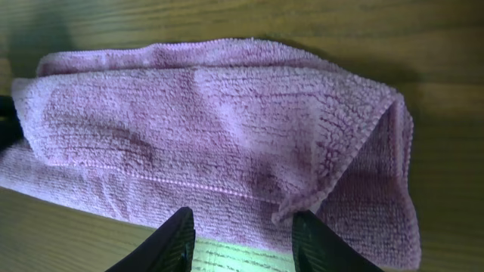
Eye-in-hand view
For the fingers to line up with the cloth at (212, 129), the hand should shift 1.5 centimeters left.
Along the gripper's pointing direction, the cloth at (212, 129) lies ahead of the fingertips by 4.7 centimeters.
